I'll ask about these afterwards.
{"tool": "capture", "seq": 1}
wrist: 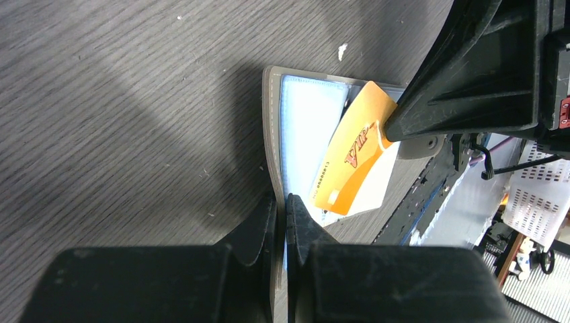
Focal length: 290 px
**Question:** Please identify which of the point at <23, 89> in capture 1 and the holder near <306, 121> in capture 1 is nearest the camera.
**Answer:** point at <23, 89> in capture 1

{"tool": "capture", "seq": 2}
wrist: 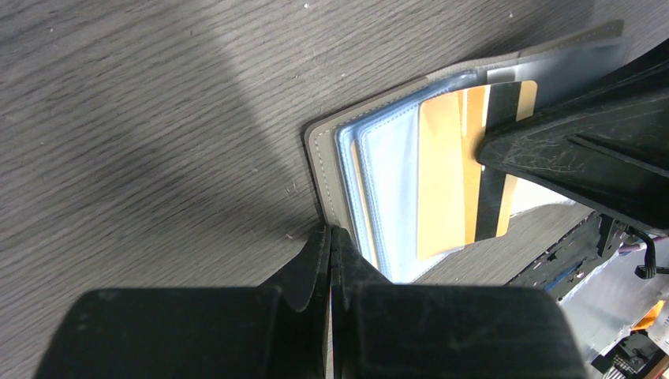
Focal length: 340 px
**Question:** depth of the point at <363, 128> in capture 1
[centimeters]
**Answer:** 19.0

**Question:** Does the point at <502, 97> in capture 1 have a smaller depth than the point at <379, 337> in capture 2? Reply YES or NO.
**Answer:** NO

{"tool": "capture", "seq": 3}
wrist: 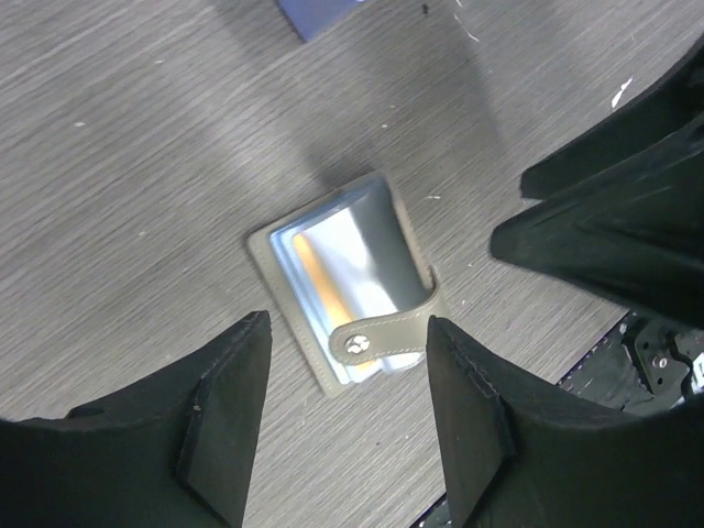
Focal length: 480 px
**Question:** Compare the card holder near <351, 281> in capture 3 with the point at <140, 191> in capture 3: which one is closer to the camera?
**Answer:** point at <140, 191> in capture 3

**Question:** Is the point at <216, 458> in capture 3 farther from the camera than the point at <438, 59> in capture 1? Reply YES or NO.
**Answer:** NO

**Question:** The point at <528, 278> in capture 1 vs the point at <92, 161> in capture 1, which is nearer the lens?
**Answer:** point at <92, 161> in capture 1

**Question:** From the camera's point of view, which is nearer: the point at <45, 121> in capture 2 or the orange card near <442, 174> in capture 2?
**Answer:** point at <45, 121> in capture 2

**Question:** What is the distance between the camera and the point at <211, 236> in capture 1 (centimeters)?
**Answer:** 14.5

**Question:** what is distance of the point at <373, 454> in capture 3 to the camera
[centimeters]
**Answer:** 29.4

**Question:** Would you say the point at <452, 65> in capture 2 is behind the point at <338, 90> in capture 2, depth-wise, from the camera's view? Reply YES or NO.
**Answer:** YES

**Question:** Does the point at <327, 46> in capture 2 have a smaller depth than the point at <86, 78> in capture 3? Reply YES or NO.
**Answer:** YES

